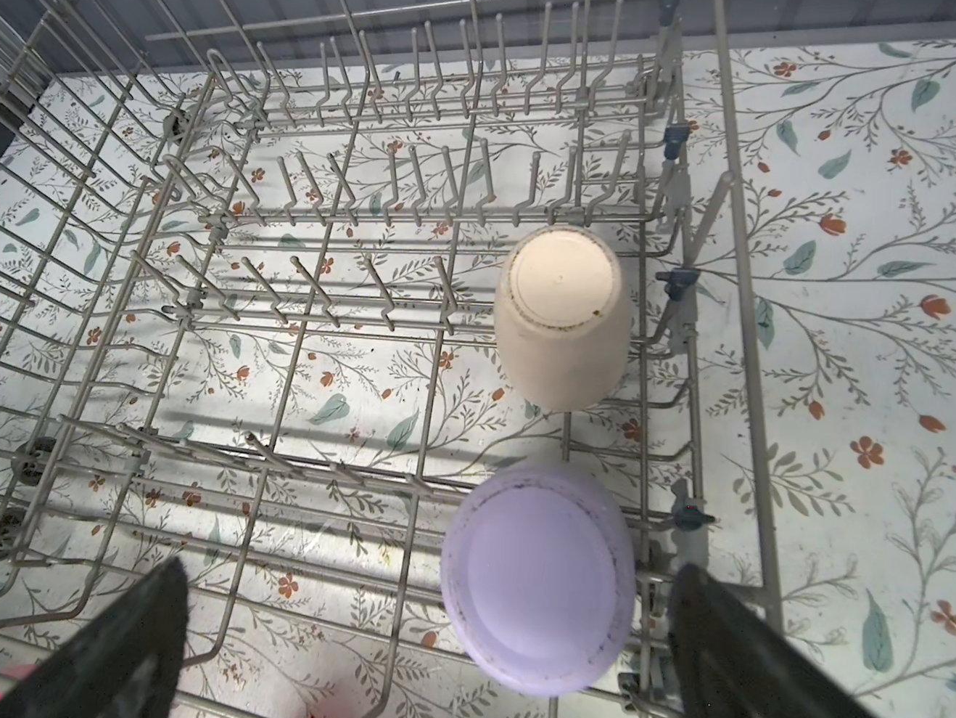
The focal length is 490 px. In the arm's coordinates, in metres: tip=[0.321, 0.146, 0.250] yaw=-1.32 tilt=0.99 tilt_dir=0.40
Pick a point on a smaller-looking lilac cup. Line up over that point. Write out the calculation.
Smaller-looking lilac cup: at (537, 578)
Spot straight below the gripper: (474, 592)
Error right in the picture ≈ 0.020 m
Error up in the picture ≈ 0.003 m
Picture right, in the arm's axes = (cos(yaw), sin(yaw)) = (cos(-1.32), sin(-1.32)) = (0.248, -0.969)
Picture up, in the arm's axes = (-sin(yaw), cos(yaw)) = (0.969, 0.248)
Move = error right × picture right + error up × picture up = 0.020 × (0.248, -0.969) + 0.003 × (0.969, 0.248) = (0.008, -0.019) m
Goal = tip + move = (0.321, 0.146) + (0.008, -0.019) = (0.329, 0.127) m
Length of the move = √(0.008² + (-0.019)²) = 0.021 m
Lined up to begin with (within 0.02 m)? 0.021 ≥ 0.02, so no
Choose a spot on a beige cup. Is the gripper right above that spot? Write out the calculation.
Beige cup: at (562, 324)
Spot straight below the gripper: (474, 592)
Error right in the picture ≈ 0.041 m
Error up in the picture ≈ 0.094 m
Picture right, in the arm's axes = (cos(yaw), sin(yaw)) = (cos(-1.32), sin(-1.32)) = (0.248, -0.969)
Picture up, in the arm's axes = (-sin(yaw), cos(yaw)) = (0.969, 0.248)
Move = error right × picture right + error up × picture up = 0.041 × (0.248, -0.969) + 0.094 × (0.969, 0.248) = (0.101, -0.016) m
Goal = tip + move = (0.321, 0.146) + (0.101, -0.016) = (0.422, 0.130) m
Length of the move = √(0.101² + (-0.016)²) = 0.102 m
Lined up (within 0.02 m)? 0.102 ≥ 0.02, so no
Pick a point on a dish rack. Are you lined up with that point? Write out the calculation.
Dish rack: at (354, 163)
Spot straight below the gripper: (474, 592)
Error right in the picture ≈ -0.122 m
Error up in the picture ≈ 0.349 m
Picture right, in the arm's axes = (cos(yaw), sin(yaw)) = (cos(-1.32), sin(-1.32)) = (0.248, -0.969)
Picture up, in the arm's axes = (-sin(yaw), cos(yaw)) = (0.969, 0.248)
Move = error right × picture right + error up × picture up = -0.122 × (0.248, -0.969) + 0.349 × (0.969, 0.248) = (0.308, 0.205) m
Goal = tip + move = (0.321, 0.146) + (0.308, 0.205) = (0.629, 0.351) m
Length of the move = √(0.308² + 0.205²) = 0.370 m
Lined up (within 0.02 m)? 0.370 ≥ 0.02, so no
